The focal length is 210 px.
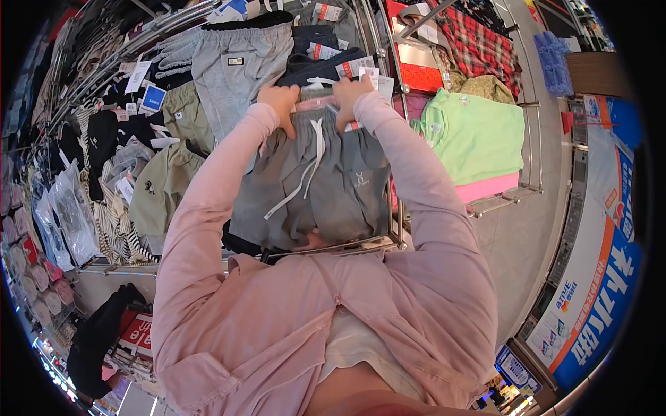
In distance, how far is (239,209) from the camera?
56.3cm

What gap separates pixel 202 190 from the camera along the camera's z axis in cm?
26.7

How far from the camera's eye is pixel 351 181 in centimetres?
55.1

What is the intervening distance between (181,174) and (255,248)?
29.9 cm

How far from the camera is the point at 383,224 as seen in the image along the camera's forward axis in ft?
1.934

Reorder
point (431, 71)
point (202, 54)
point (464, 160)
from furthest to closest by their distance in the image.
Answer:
1. point (464, 160)
2. point (431, 71)
3. point (202, 54)

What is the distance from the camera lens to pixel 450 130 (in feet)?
1.731

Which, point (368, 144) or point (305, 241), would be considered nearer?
point (368, 144)

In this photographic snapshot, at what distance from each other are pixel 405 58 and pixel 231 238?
67.1 cm

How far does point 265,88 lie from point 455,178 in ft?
1.903

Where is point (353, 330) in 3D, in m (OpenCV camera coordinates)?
(0.034, 0.145, 0.194)

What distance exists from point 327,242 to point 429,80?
53.4cm

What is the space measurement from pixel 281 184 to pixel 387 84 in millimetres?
347

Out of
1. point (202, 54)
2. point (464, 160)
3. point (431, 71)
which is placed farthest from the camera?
point (464, 160)

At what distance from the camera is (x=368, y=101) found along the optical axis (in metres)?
0.325

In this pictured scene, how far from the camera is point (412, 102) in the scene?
1.802ft

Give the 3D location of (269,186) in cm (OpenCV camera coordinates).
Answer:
(-13.3, -2.4, 52.1)

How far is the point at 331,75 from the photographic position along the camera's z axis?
0.437 m

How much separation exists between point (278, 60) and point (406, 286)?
51.2 cm

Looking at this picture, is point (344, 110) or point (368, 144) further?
point (368, 144)

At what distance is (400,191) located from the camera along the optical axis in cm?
36.9

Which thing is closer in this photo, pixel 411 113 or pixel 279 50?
pixel 279 50

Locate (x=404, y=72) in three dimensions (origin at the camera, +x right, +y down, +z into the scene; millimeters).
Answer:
(206, -312, 444)
